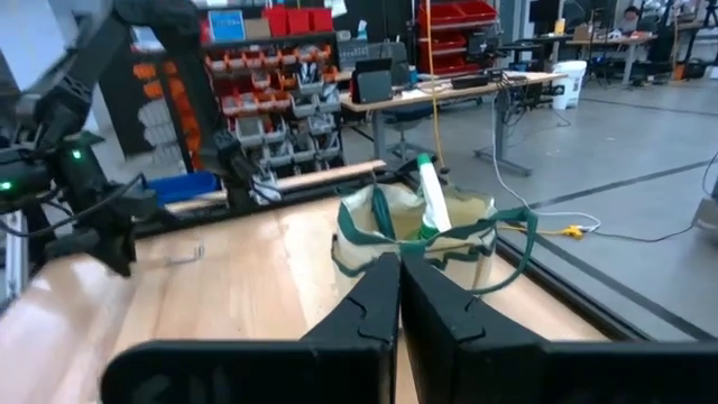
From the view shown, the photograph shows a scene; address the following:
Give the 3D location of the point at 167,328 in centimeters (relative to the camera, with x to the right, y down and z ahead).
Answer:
(-25.5, 16.5, 47.4)

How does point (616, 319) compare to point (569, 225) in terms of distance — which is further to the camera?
point (569, 225)

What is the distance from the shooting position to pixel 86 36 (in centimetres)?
50.5

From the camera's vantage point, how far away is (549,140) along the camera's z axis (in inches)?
146.62

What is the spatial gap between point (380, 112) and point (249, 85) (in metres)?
0.962

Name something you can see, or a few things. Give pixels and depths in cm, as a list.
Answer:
- green spray bottle (433, 209): 38.8 cm

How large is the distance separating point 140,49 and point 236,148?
220.6 centimetres

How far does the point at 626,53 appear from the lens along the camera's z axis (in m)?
5.570

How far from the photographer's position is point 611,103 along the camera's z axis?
4.844 metres

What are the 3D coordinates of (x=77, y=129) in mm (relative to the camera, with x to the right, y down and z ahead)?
(-388, -101, 490)

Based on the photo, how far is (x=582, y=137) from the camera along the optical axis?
12.095 feet

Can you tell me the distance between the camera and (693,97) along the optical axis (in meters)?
4.675

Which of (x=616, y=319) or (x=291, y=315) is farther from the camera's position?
(x=291, y=315)

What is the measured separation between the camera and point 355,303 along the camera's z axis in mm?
71

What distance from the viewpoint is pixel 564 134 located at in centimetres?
385.8

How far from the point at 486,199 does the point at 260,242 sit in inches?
16.32

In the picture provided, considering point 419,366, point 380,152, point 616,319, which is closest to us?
point 419,366

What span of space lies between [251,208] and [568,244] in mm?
1905
